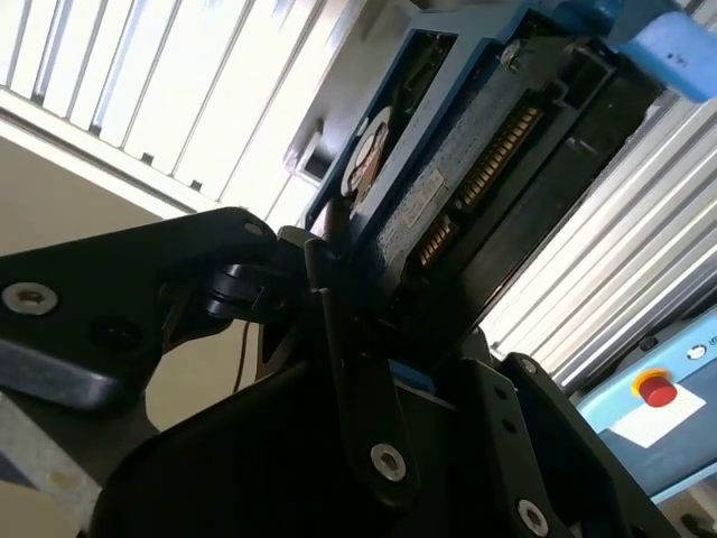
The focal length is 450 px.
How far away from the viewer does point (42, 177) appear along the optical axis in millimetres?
354

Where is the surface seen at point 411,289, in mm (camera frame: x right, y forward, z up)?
(14, 111, -6)

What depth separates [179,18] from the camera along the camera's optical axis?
29.8 centimetres

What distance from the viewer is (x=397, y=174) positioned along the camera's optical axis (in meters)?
0.132

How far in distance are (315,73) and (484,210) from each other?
0.255 meters

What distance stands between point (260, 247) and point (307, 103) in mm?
247

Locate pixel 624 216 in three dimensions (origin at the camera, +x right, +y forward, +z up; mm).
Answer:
(229, 376, 43)

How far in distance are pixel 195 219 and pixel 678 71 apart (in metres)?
0.101

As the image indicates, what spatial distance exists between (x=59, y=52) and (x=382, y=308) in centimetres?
33.1

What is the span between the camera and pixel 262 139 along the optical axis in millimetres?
339

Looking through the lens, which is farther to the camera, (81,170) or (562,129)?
(81,170)

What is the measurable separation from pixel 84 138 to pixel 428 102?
0.314 metres

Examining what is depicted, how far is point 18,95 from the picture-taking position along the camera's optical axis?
1.055ft

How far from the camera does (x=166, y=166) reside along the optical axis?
34.9 cm

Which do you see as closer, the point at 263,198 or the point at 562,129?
the point at 562,129

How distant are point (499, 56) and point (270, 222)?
284 millimetres

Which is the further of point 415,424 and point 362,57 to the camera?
point 362,57

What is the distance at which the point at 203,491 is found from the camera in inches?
2.32

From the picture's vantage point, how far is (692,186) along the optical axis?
363 millimetres

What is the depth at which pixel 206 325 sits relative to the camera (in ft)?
0.336

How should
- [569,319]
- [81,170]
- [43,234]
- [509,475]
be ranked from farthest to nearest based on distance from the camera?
[569,319]
[43,234]
[81,170]
[509,475]

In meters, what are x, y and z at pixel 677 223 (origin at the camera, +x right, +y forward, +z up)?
(0.278, 0.380, 0.037)

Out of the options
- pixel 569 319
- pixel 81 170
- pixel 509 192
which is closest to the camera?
pixel 509 192
